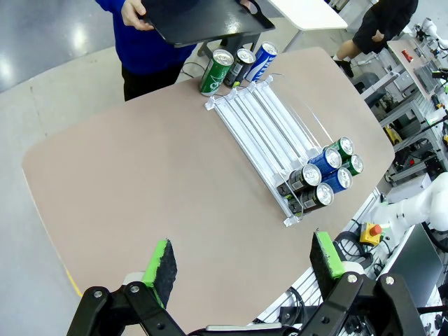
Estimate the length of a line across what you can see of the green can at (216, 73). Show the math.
True span ≈ 5.0 cm
Endpoints: (206, 69), (225, 77)
Apparent span = sqrt((225 - 206)^2 + (77 - 69)^2) = 21 px
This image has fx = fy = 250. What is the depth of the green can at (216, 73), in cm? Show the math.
Depth = focal length * true span / apparent span = 250 * 5.0 / 21 = 59.5 cm
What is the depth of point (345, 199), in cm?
72.4
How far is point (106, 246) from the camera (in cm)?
45.7
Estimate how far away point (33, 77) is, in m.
1.34
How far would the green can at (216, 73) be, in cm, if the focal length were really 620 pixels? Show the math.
Depth = focal length * true span / apparent span = 620 * 5.0 / 21 = 147.6 cm
